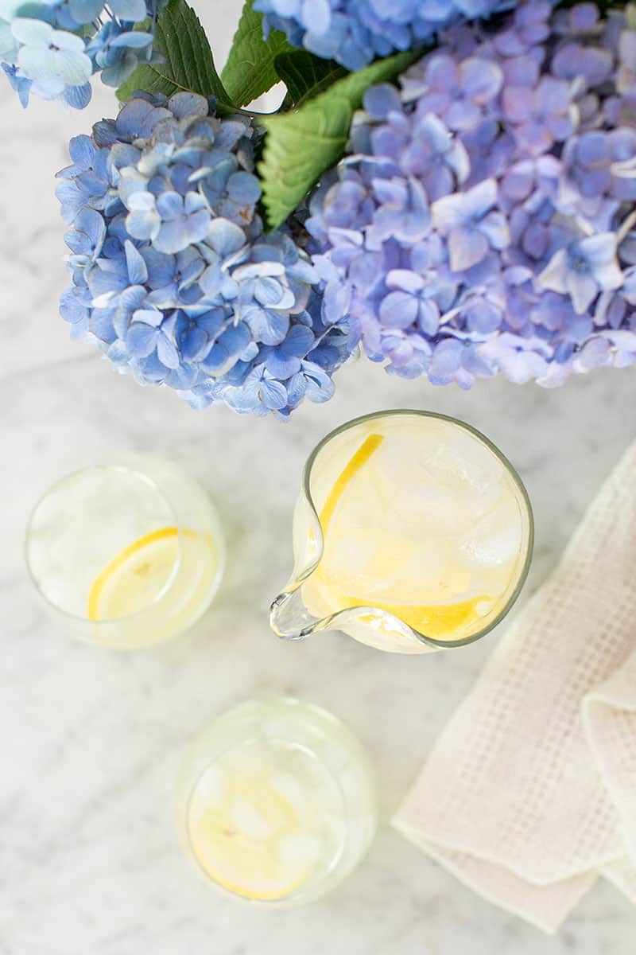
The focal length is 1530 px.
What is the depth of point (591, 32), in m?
0.52
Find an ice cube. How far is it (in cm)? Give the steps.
Pixel: (495, 535)
Edge pixels: (474, 563), (517, 505)
Size in pixels = sqrt((517 - 474)^2 + (563 - 505)^2) = 72 px
True size ≈ 3.5 cm
Depth = focal length * true size / size in pixels = 1530 * 3.5 / 72 = 74.4 cm
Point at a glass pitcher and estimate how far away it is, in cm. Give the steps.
Pixel: (405, 535)
Edge pixels: (272, 625), (510, 465)
Size in pixels = sqrt((510 - 272)^2 + (625 - 465)^2) = 287 px
True size ≈ 13.9 cm
Depth = focal length * true size / size in pixels = 1530 * 13.9 / 287 = 74.1 cm
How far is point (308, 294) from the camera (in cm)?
59.1
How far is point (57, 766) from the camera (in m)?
0.96
